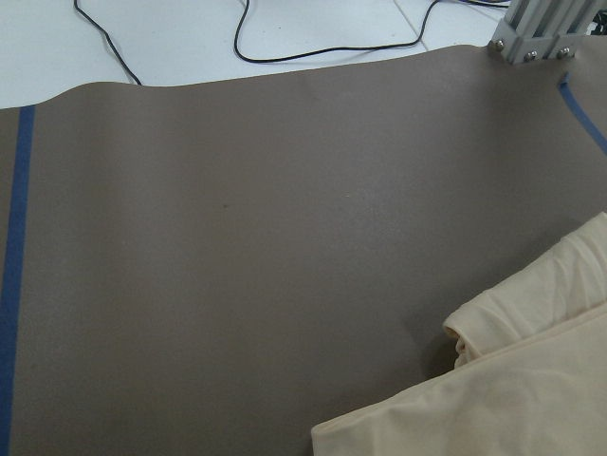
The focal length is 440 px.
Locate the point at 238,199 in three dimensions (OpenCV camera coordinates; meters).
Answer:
(-0.041, -0.019, 0.276)

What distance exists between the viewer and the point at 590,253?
253 mm

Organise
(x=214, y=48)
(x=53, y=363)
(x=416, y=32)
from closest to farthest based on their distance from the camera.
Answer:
1. (x=53, y=363)
2. (x=214, y=48)
3. (x=416, y=32)

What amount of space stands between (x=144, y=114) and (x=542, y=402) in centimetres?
29.9

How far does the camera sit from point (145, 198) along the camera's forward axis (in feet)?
0.892

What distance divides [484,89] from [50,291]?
0.332 m

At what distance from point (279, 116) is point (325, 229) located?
10.1cm

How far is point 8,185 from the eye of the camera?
0.271 metres

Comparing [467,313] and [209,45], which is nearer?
[467,313]

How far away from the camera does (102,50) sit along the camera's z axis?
1.686 feet

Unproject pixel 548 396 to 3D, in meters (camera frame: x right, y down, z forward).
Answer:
(0.122, 0.083, 0.219)

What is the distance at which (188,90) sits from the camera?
328mm

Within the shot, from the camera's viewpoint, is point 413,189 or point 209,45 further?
point 209,45

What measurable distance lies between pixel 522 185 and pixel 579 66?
0.159 meters

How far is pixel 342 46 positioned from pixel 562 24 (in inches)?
10.56

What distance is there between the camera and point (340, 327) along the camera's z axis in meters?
0.234

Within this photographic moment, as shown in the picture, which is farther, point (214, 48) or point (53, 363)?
point (214, 48)

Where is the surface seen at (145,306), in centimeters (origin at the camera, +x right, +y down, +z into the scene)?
(-8.4, 4.0, 23.4)

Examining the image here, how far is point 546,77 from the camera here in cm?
36.1

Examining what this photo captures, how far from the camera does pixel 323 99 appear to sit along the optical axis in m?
0.331

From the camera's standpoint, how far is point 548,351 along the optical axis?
226 mm

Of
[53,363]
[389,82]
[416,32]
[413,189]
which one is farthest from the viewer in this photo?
[416,32]

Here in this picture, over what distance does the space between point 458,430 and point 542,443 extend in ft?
0.131
